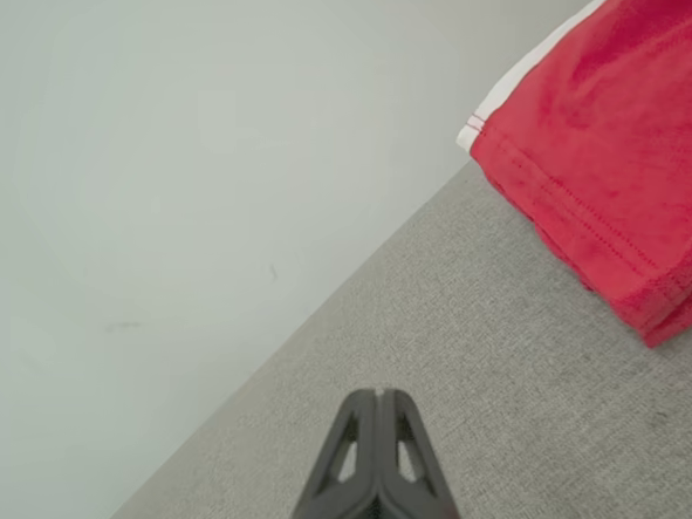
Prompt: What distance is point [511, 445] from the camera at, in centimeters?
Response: about 20.5 cm

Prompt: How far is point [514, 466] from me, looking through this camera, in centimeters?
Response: about 19.8 cm

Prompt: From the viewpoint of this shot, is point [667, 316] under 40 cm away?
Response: yes

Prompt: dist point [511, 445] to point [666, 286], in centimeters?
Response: about 8.3 cm

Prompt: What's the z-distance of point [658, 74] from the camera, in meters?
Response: about 0.202 m

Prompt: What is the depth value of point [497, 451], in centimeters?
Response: about 20.8 cm

